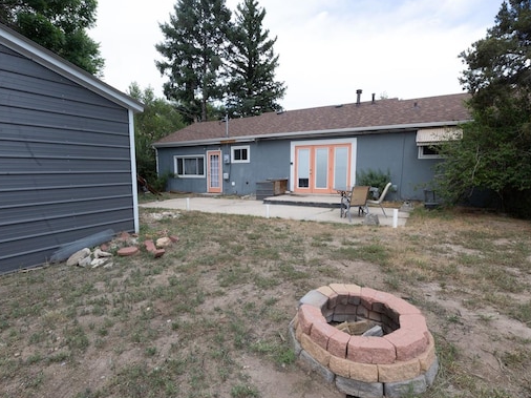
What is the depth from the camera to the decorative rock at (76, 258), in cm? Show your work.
Opposite edges: (67, 265), (89, 248)
Physical size parallel to the image plane: about 42.2 cm
Size in pixels = sqrt((89 - 67)^2 + (265 - 248)^2) = 28 px
Focal length: about 290 px
Distance from the camera = focal length * physical size / size in pixels = 290 * 42.2 / 28 = 437.1 cm
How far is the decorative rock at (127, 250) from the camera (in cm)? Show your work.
Opposite edges: (116, 253), (138, 249)
Physical size parallel to the image plane: about 35.4 cm
Size in pixels = sqrt((138 - 116)^2 + (253 - 249)^2) = 22 px
Distance from the camera = focal length * physical size / size in pixels = 290 * 35.4 / 22 = 466.6 cm
